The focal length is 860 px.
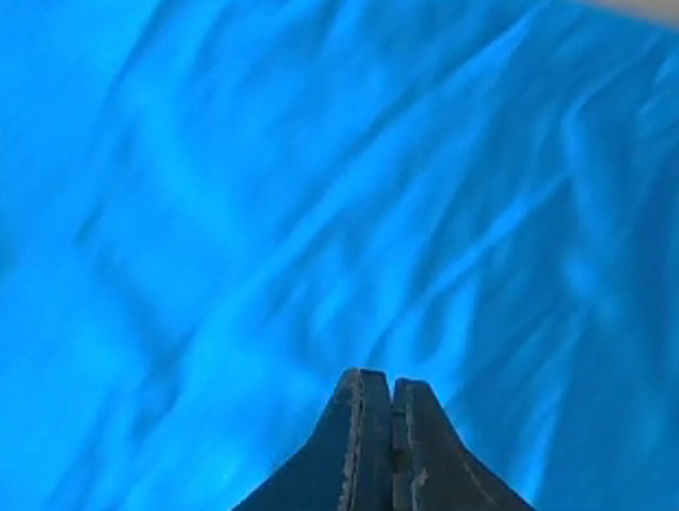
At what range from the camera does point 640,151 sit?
345 millimetres

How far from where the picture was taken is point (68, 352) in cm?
20.7

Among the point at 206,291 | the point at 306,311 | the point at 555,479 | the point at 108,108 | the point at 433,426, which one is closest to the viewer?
the point at 433,426

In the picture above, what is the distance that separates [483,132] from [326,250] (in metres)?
0.071

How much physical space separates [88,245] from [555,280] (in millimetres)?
189

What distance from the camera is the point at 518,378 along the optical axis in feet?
1.077

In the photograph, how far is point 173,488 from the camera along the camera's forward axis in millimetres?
233

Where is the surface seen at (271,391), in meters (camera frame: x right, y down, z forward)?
(-0.019, 0.039, 0.247)

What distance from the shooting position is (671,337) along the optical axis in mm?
404

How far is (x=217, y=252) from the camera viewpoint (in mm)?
226

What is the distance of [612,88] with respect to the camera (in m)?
0.321

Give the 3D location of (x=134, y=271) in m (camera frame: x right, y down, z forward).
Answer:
(-0.049, 0.004, 0.212)

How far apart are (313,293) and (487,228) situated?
0.252 feet

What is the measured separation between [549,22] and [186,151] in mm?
142

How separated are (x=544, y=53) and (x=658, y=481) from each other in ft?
0.831

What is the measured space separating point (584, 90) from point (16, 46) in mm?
203

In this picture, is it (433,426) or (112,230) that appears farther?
(112,230)

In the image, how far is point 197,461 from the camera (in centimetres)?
23.6

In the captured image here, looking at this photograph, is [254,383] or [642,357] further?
[642,357]

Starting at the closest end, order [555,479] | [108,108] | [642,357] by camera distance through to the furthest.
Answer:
1. [108,108]
2. [555,479]
3. [642,357]

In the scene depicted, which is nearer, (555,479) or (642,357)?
(555,479)

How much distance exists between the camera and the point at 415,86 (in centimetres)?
25.6

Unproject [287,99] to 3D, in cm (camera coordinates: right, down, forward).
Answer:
(-1.3, -4.1, 22.8)
